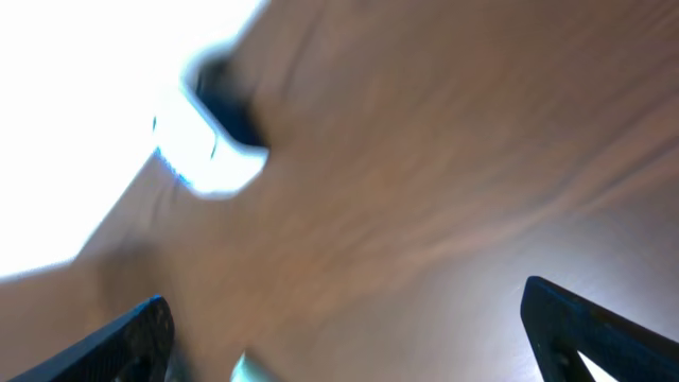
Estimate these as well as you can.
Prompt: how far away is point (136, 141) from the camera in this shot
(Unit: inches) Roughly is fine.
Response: 22

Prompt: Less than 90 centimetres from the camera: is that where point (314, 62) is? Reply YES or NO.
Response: YES

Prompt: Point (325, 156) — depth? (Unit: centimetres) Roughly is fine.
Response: 38

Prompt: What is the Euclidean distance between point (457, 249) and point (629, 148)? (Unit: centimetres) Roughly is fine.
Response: 15

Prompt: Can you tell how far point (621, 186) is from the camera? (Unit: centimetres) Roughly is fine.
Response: 24

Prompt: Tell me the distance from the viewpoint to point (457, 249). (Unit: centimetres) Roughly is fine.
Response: 31

